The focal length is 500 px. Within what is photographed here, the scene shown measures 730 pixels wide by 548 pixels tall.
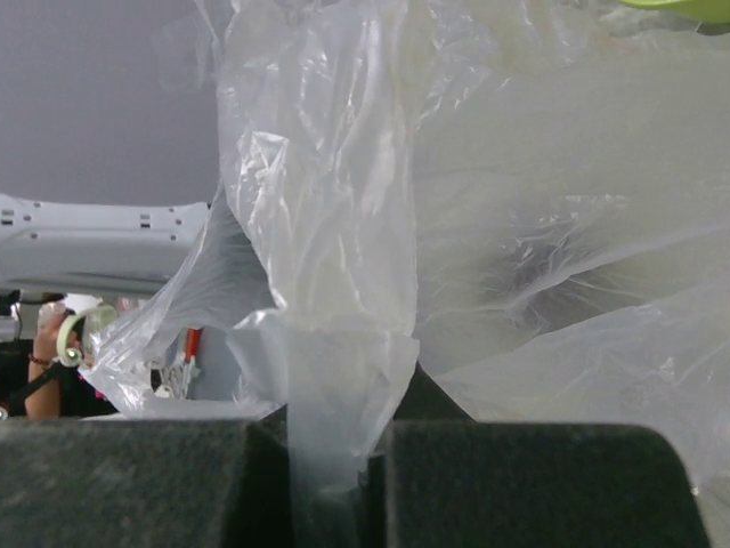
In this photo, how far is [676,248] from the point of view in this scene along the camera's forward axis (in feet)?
0.844

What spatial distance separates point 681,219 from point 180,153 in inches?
27.30

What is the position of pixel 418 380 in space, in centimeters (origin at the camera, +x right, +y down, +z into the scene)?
(1.0, 2.1, 9.6)

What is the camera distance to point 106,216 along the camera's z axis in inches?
18.77

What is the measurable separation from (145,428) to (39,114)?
770mm

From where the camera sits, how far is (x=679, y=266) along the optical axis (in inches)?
10.12

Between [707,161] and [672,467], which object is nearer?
[672,467]

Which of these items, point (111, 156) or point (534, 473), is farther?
point (111, 156)

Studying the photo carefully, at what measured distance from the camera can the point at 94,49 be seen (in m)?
0.642

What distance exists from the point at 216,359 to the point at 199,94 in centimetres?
43.5

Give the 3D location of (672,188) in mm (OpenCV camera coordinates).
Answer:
(169, -47, 258)

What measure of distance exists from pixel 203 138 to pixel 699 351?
708 mm

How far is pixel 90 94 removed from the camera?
26.35 inches

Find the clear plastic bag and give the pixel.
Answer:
(598, 285)

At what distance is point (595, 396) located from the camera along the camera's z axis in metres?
0.268

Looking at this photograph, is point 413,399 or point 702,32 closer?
point 413,399

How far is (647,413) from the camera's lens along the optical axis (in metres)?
0.258

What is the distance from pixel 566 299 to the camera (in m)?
0.291
